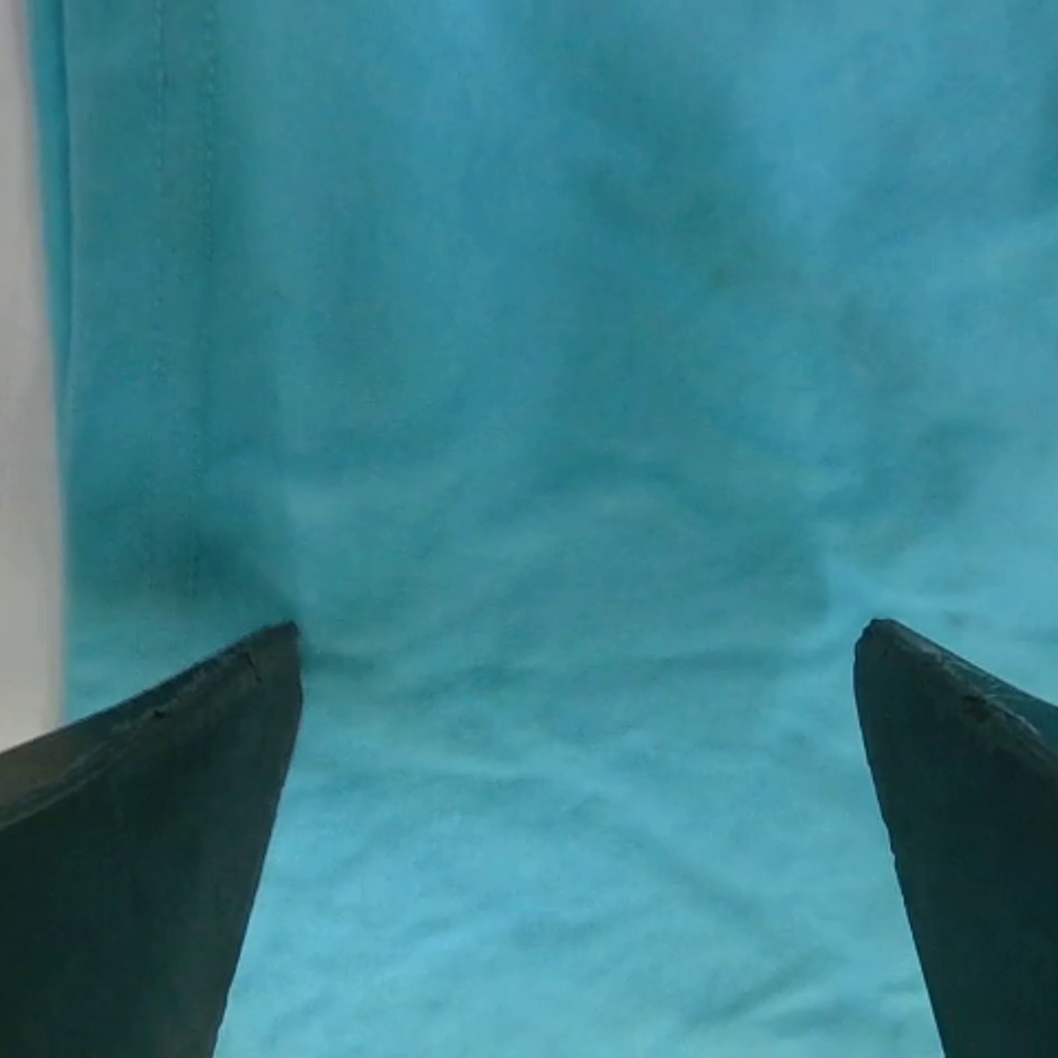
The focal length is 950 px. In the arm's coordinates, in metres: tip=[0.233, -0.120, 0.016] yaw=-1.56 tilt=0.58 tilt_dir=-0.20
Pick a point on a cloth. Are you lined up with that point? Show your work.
Cloth: pixel (657, 336)
Where the gripper would land: (564, 621)
Gap right in the picture: about 0.015 m
Gap up in the picture: about 0.047 m
Picture right, in the arm's axes = (cos(yaw), sin(yaw)) = (cos(-1.56), sin(-1.56)) = (0.011, -1.000)
Picture up, in the arm's axes = (-sin(yaw), cos(yaw)) = (1.000, 0.011)
Move = gap right * picture right + gap up * picture up = 0.015 * (0.011, -1.000) + 0.047 * (1.000, 0.011) = (0.047, -0.014) m
Goal = tip + move = (0.233, -0.120) + (0.047, -0.014) = (0.280, -0.134) m
Distance to move = sqrt(0.047^2 + (-0.014)^2) = 0.049 m
Lined up (within 0.02 m)? 0.049 >= 0.02, so no
